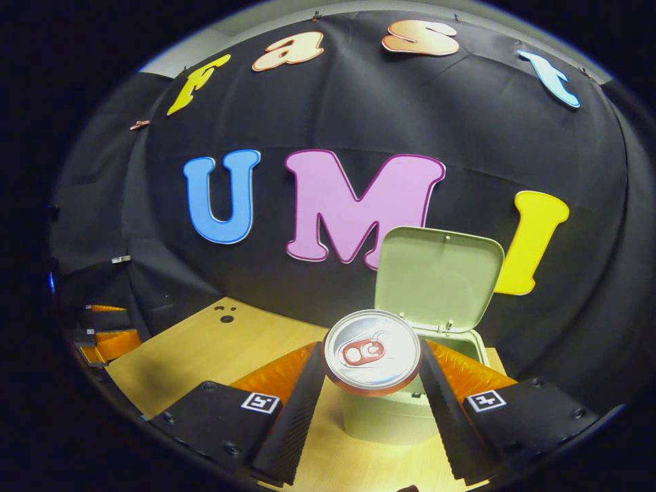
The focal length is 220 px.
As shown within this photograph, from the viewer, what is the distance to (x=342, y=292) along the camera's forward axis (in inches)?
22.68

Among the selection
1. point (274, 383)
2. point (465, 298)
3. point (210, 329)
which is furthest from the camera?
point (210, 329)

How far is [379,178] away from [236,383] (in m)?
0.43

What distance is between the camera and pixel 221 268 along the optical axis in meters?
0.72

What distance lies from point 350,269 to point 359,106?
1.411 ft

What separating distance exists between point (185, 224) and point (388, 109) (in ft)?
2.41

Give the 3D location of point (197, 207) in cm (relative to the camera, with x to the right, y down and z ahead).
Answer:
(-41.3, -13.5, 58.2)

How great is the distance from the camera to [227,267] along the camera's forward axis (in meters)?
0.70

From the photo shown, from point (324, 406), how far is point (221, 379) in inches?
11.47

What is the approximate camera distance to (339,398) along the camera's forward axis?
1.361ft

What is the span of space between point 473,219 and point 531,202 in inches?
5.76

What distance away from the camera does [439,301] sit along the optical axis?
0.31m

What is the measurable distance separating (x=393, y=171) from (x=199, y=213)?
57.2 centimetres

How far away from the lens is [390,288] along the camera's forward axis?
1.105 feet

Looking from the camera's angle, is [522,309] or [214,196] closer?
[522,309]

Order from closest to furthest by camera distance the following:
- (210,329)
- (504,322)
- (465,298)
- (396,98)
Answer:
(465,298), (396,98), (504,322), (210,329)

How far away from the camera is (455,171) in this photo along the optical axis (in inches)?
13.89

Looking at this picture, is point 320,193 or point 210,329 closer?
point 320,193

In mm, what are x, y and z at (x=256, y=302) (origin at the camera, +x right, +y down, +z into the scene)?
(-278, 235, 773)

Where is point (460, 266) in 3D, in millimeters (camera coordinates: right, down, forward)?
(191, 33, 274)

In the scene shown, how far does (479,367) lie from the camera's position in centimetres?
8.0

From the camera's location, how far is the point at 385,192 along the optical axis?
0.42 metres

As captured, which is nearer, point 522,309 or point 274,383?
point 274,383
